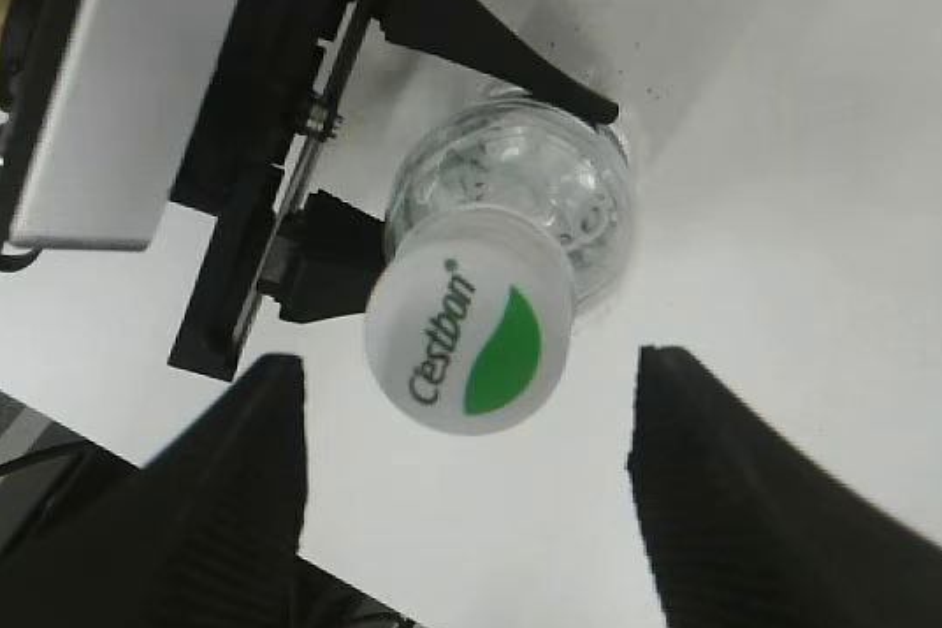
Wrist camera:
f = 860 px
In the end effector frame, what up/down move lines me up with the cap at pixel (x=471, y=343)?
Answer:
up 0.005 m
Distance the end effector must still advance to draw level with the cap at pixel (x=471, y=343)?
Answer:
around 0.011 m
